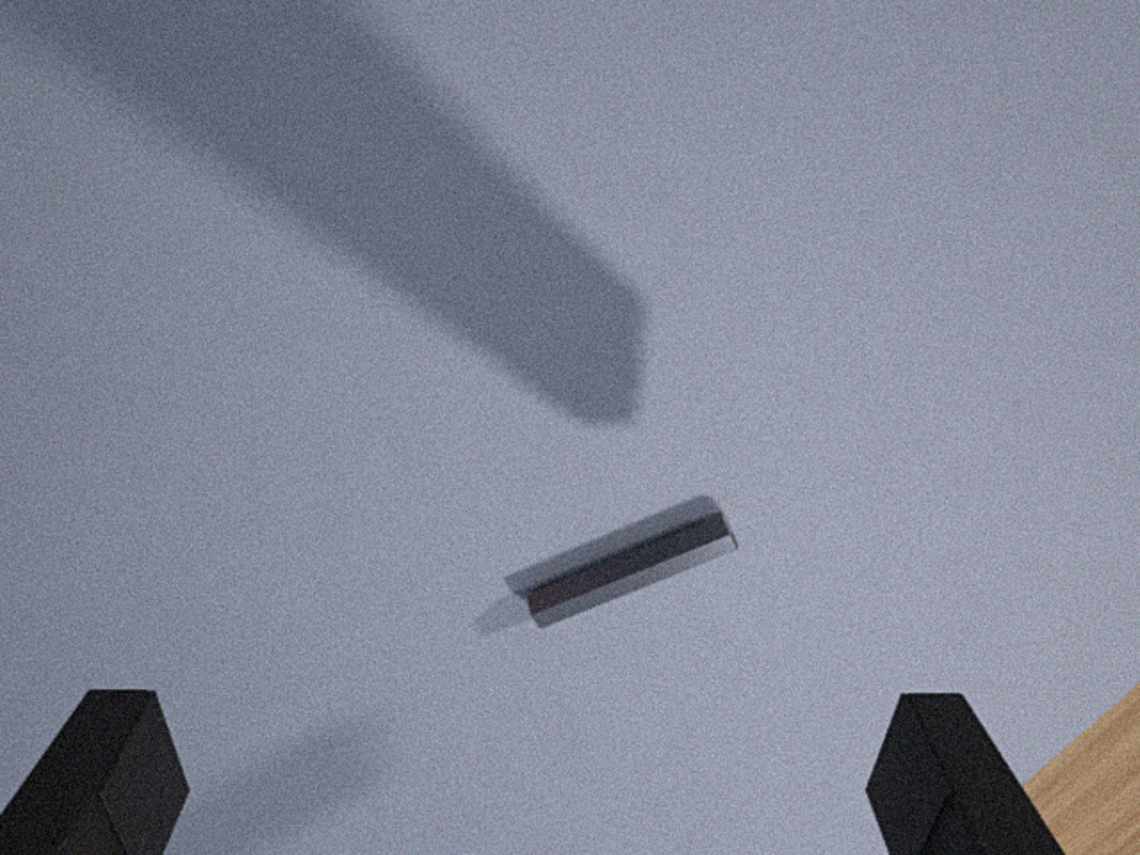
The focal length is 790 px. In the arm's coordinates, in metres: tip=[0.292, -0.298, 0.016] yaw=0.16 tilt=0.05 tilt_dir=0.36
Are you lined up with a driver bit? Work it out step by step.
Driver bit: pixel (631, 570)
Going straight down, the gripper lands at: (525, 515)
Gap right in the image ≈ 0.023 m
Gap up in the image ≈ -0.010 m
Image right, in the arm's axes = (cos(yaw), sin(yaw)) = (cos(0.16), sin(0.16)) = (0.987, 0.159)
Image up, in the arm's axes = (-sin(yaw), cos(yaw)) = (-0.159, 0.987)
Move = gap right · image right + gap up · image up = 0.023 · (0.987, 0.159) + (-0.010) · (-0.159, 0.987) = (0.024, -0.006) m
New position = tip + move = (0.292, -0.298) + (0.024, -0.006) = (0.316, -0.304) m
Distance to move = √(0.024² + (-0.006)²) = 0.025 m
Lined up (within 0.02 m)? 0.025 ≥ 0.02, so no
